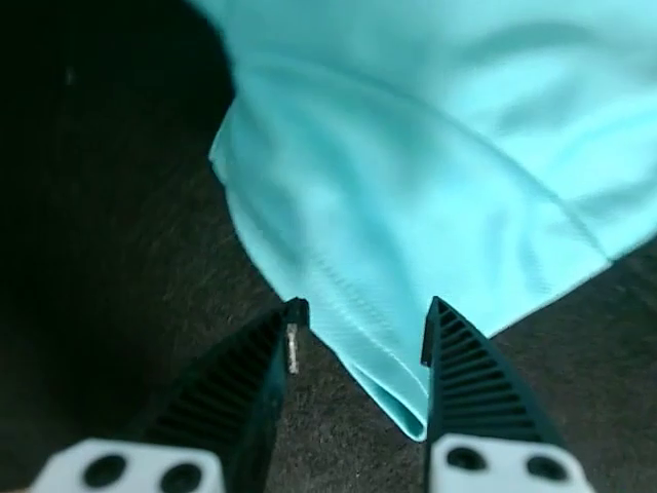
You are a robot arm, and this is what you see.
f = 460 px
Prompt: Which is closer: pixel (361, 34), pixel (154, 292)?
Response: pixel (361, 34)

Prompt: Report the depth value at pixel (558, 461).
Response: 75 mm

Prompt: Measured from the camera, is pixel (634, 140) farther than pixel (479, 435)?
Response: yes

Prompt: What distance separates pixel (60, 123) from the camera?
Response: 154 mm

Prompt: Quick one: depth of pixel (635, 182)?
Response: 163 mm

Prompt: How far is pixel (558, 461) to pixel (60, 123)?
Response: 165 mm

